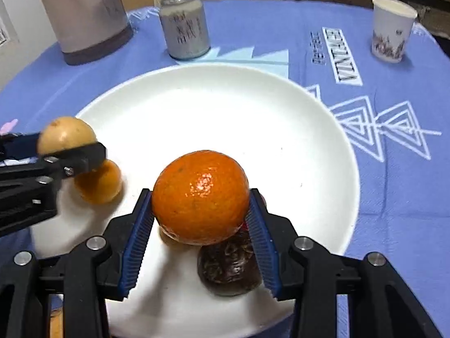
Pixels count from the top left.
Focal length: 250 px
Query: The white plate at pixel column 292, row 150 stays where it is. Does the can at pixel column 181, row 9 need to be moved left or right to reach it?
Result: right
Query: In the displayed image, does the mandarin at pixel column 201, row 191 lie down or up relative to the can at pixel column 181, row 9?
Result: down
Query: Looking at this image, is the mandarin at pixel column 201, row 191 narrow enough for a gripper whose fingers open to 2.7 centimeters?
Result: nope
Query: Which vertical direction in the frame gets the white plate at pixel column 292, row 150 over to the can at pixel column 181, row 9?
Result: up
